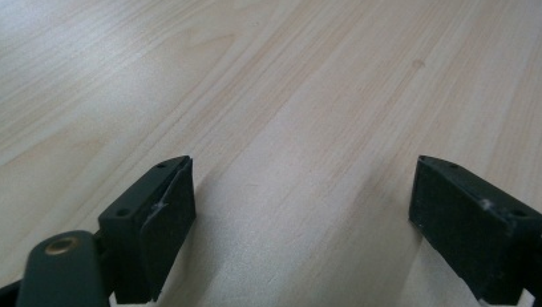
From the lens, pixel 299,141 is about 12 cm away.
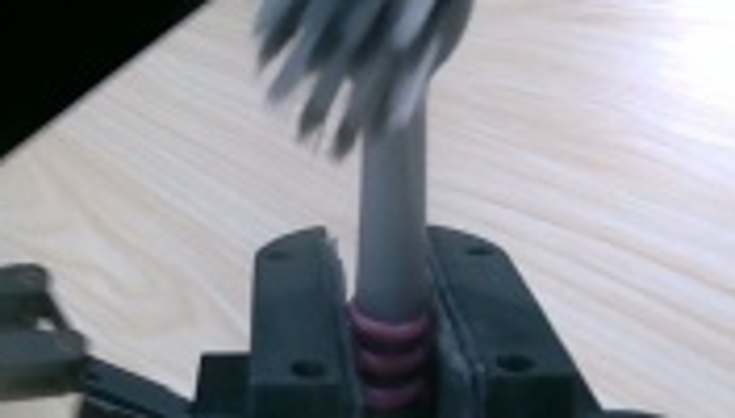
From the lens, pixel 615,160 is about 37 cm away.
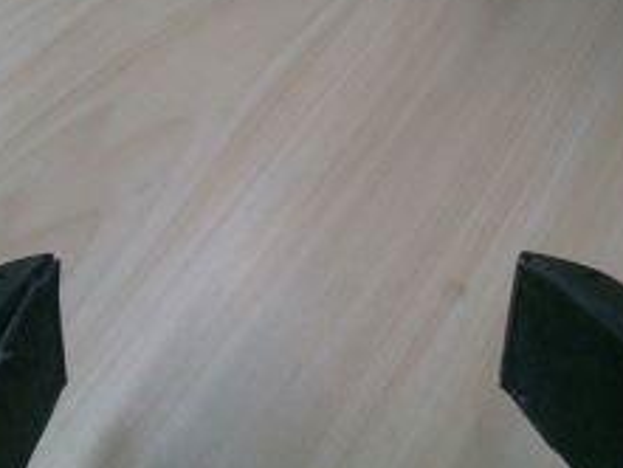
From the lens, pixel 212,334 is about 15 cm away.
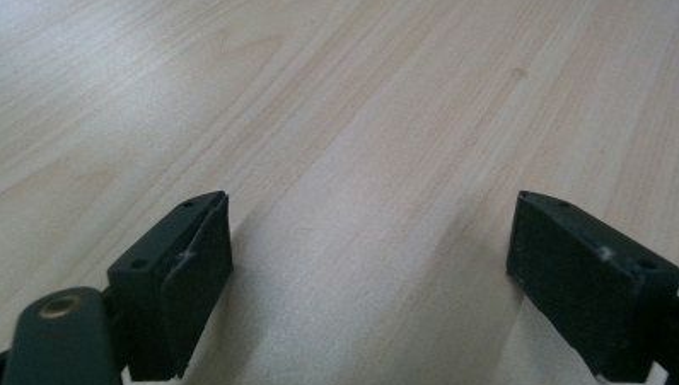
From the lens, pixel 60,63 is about 14 cm away.
